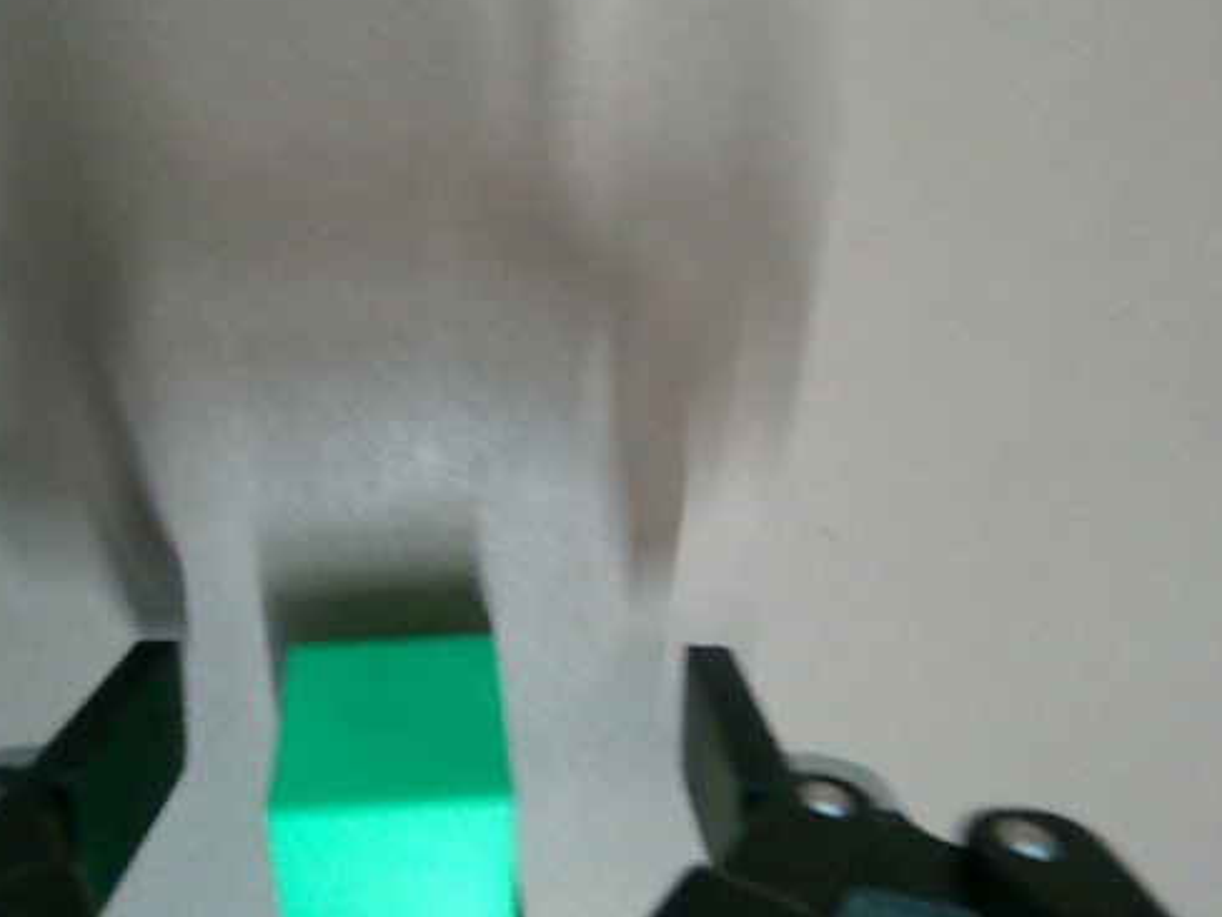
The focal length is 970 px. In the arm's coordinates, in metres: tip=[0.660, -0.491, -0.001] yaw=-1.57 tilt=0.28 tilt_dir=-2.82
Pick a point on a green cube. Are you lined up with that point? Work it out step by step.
Green cube: at (394, 795)
Spot straight below the gripper: (435, 718)
Error right in the image ≈ -0.006 m
Error up in the image ≈ 0.016 m (measured in the arm's xy plane; from this camera angle, the point appears below the landing spot)
Image right, in the arm's axes = (cos(yaw), sin(yaw)) = (cos(-1.57), sin(-1.57)) = (0.001, -1.000)
Image up, in the arm's axes = (-sin(yaw), cos(yaw)) = (1.000, 0.001)
Move = error right × image right + error up × image up = -0.006 × (0.001, -1.000) + 0.016 × (1.000, 0.001) = (0.016, 0.006) m
New position = tip + move = (0.660, -0.491) + (0.016, 0.006) = (0.676, -0.485) m
Length of the move = √(0.016² + 0.006²) = 0.017 m
Lined up (within 0.02 m)? 0.017 < 0.02, so yes
